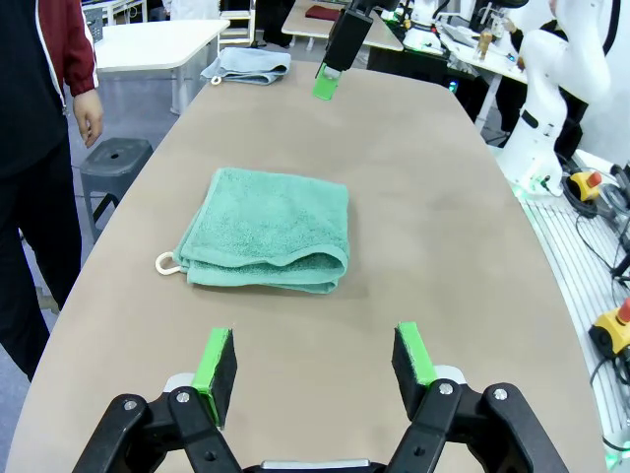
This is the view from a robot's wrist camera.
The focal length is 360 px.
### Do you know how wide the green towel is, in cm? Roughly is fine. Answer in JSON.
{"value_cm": 18}

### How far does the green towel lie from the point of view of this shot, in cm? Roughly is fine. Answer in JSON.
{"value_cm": 42}

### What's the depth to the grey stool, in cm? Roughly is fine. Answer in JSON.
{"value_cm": 120}

